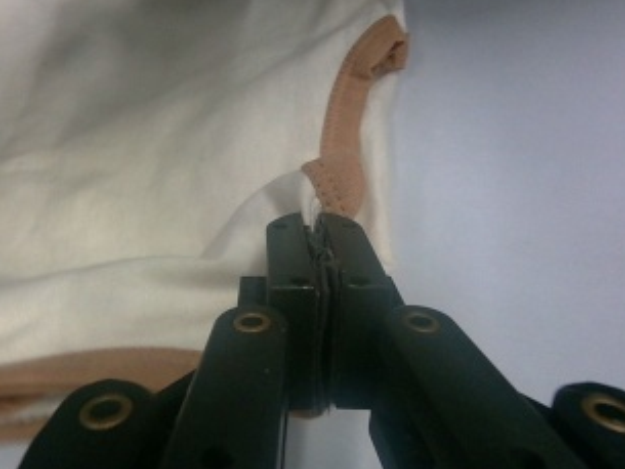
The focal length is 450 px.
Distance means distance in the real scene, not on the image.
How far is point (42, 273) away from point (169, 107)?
79mm

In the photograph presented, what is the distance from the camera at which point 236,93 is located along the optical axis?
17.1 centimetres

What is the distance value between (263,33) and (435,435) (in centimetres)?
16.7

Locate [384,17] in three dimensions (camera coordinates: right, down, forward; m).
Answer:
(0.026, -0.081, 0.170)

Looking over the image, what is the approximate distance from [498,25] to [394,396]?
0.159 meters

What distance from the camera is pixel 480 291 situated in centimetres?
13.8

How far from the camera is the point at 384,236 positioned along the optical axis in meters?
0.144

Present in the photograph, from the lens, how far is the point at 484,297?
0.138 m

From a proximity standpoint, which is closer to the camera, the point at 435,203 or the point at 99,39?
the point at 435,203

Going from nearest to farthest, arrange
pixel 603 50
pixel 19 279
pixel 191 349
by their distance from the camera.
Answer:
pixel 191 349
pixel 19 279
pixel 603 50

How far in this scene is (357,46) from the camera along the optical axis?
167 mm

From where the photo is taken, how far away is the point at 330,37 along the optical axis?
172 mm

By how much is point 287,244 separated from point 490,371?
47 mm

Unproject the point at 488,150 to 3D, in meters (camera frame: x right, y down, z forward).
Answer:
(0.059, -0.028, 0.156)

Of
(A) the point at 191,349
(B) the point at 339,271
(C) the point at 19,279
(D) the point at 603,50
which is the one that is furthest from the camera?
(D) the point at 603,50

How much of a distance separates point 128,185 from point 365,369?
0.120 m

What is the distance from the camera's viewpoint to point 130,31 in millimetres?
184

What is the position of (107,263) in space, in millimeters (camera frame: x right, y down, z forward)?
(-69, 10, 144)

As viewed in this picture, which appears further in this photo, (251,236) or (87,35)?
(87,35)

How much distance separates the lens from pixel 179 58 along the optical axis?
0.179m

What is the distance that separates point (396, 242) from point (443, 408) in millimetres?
91

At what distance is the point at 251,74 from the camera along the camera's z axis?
173mm
